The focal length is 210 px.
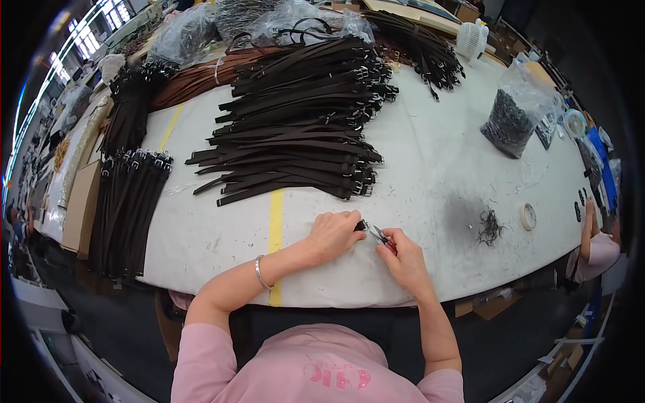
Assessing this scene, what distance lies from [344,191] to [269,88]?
30.5 centimetres

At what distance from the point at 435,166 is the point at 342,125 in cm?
24.4

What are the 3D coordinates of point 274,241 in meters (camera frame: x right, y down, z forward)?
(-0.083, 0.068, 0.370)

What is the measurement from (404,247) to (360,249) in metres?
0.09

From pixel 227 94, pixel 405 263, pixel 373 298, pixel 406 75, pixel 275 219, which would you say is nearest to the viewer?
pixel 405 263

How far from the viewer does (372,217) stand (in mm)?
389

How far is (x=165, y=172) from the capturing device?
0.41m

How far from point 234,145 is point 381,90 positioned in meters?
0.37

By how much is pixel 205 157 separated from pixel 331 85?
332 millimetres

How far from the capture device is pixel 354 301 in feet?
1.10

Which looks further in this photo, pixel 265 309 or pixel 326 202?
pixel 265 309

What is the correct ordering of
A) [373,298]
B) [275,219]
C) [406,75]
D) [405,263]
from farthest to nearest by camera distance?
[406,75], [275,219], [373,298], [405,263]

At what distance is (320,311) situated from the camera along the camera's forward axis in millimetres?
472

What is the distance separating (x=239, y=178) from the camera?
0.41 metres

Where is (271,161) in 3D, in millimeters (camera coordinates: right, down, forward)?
(-95, -86, 400)

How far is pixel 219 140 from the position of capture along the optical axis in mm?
402

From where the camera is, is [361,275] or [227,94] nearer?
[361,275]

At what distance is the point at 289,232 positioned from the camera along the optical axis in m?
0.38

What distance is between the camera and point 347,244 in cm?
33.0

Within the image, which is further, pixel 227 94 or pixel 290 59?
pixel 227 94

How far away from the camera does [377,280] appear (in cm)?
34.9

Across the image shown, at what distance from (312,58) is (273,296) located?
526mm

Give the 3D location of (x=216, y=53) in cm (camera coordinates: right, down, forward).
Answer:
(-38.5, -56.8, 54.8)
